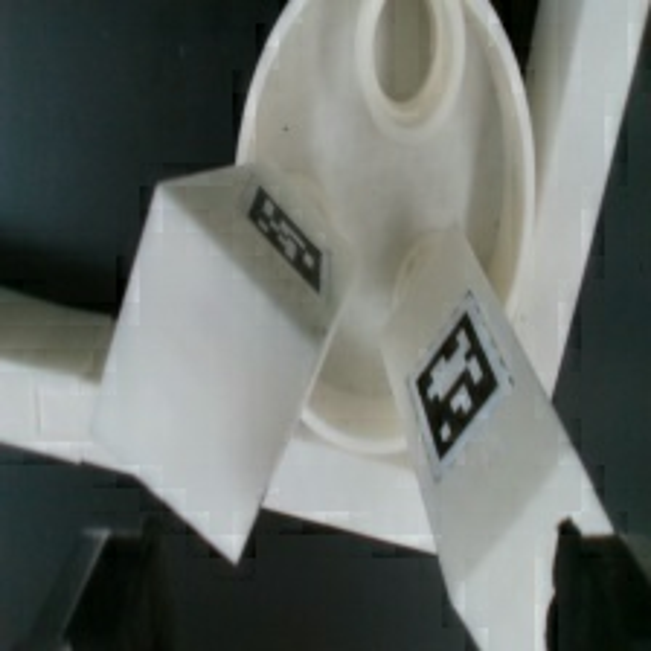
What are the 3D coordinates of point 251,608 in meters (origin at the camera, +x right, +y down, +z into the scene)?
(-0.040, 0.082, 0.233)

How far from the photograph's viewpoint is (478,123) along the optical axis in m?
0.169

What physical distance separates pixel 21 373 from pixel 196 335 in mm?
111

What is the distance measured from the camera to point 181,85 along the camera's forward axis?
17.2 centimetres

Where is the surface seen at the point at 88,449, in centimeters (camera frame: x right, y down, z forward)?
(-9.0, 2.7, 17.2)

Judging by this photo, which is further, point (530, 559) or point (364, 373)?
point (364, 373)

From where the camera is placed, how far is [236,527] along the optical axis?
10.1 centimetres

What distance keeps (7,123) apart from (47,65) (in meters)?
0.022

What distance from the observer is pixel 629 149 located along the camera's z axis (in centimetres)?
18.2

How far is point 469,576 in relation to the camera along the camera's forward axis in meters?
0.112

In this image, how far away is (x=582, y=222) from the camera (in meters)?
0.156

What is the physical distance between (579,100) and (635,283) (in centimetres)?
7.7

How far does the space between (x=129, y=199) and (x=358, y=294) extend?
3.67 inches

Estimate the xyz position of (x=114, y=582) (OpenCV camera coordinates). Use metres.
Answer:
(-0.033, 0.023, 0.071)

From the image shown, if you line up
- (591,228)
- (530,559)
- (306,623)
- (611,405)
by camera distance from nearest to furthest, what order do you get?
(530,559) < (591,228) < (611,405) < (306,623)

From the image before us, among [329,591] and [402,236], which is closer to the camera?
[402,236]

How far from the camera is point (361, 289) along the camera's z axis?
0.183 meters

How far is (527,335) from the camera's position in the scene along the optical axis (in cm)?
16.6

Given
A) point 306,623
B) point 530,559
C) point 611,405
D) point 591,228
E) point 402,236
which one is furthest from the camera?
point 306,623

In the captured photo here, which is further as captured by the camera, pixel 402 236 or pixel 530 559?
pixel 402 236

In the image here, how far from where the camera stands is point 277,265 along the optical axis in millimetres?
102

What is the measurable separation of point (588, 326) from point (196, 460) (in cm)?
17.5

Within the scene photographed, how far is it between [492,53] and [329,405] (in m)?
0.091
